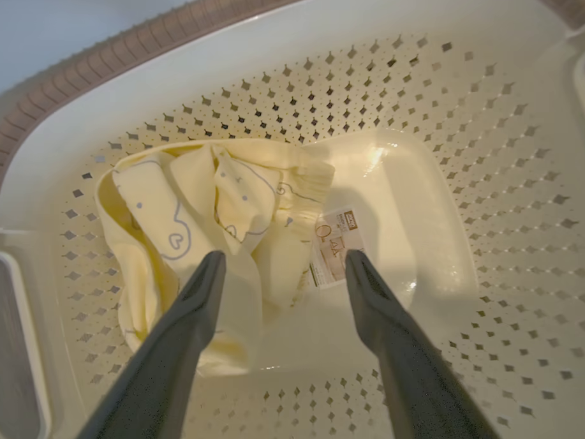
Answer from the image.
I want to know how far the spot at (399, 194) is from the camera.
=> Its depth is about 9.6 inches.
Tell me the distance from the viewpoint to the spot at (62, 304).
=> The spot at (62, 304) sits about 8.1 inches away.
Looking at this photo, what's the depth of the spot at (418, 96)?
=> Depth: 7.3 inches.
